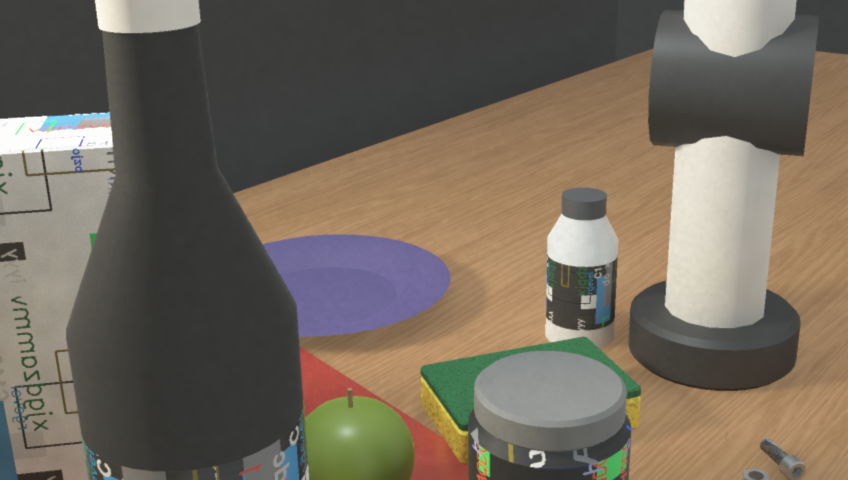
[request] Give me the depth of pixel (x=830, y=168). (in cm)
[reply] The camera is 109.6 centimetres from pixel (x=830, y=168).
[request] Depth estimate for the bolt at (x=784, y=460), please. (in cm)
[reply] 58.7 centimetres from the camera.
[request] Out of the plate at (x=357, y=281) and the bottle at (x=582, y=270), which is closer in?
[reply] That would be the bottle.
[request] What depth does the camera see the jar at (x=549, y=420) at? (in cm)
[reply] Around 44.5 centimetres.
